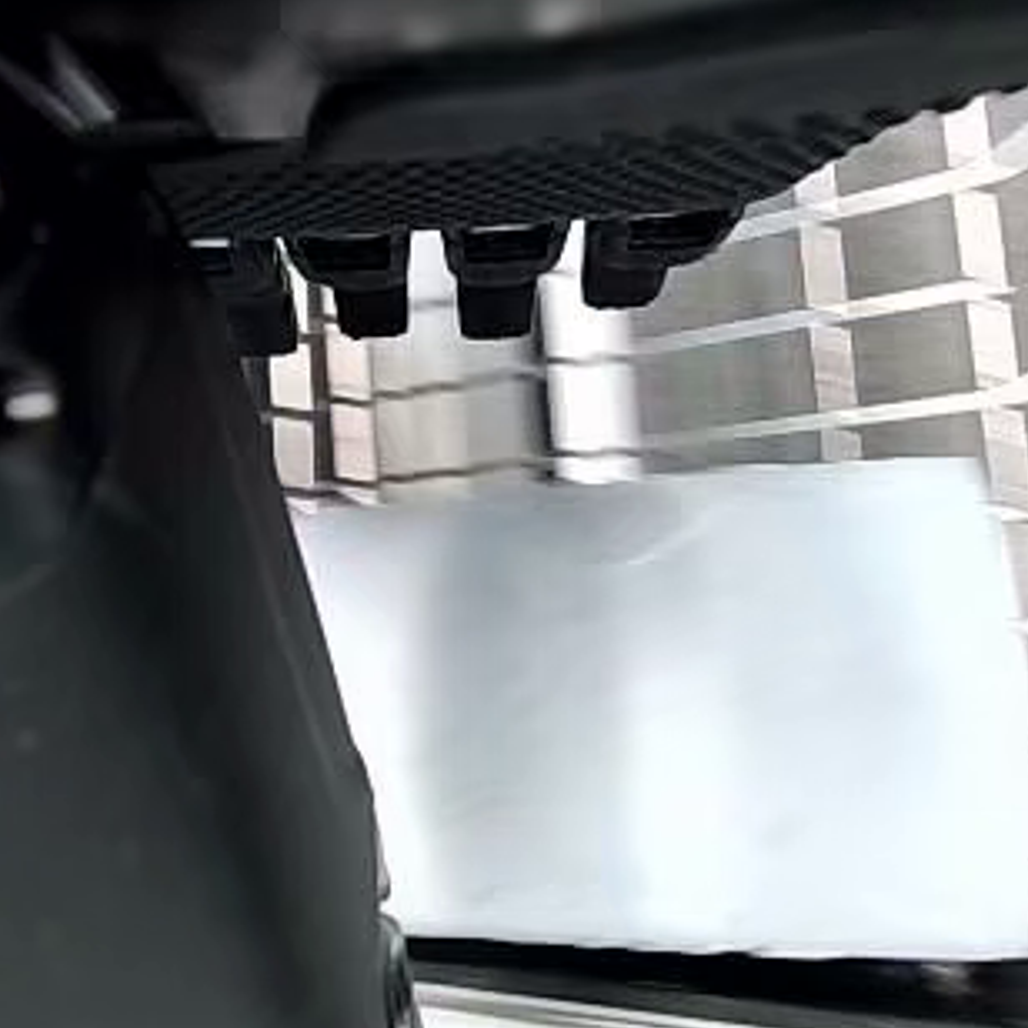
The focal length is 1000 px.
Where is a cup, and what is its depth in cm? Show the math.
Location: (689, 709)
Edges: (655, 474), (692, 953)
Apparent size = √((692 - 655)² + (953 - 474)²) = 480 px
Actual size ≈ 7.3 cm
Distance from the camera = focal length · actual size / apparent size = 1000 · 7.3 / 480 = 15.2 cm
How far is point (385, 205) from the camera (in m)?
0.079
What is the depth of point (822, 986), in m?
0.143
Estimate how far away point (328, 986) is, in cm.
7.3
